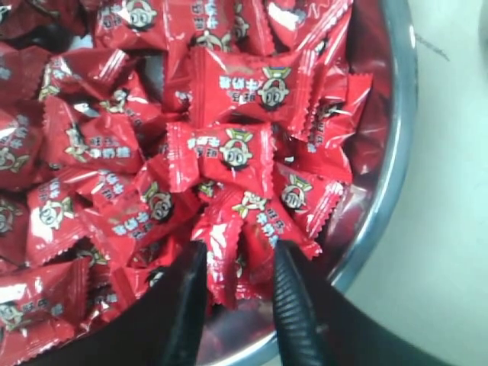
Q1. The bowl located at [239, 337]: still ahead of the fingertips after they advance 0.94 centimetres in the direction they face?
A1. yes

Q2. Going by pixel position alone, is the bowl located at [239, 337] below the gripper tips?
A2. Yes.

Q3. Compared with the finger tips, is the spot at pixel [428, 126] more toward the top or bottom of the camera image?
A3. The spot at pixel [428, 126] is closer to the top edge than the finger tips.

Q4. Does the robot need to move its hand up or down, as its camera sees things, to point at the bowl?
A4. Down, toward the bowl.

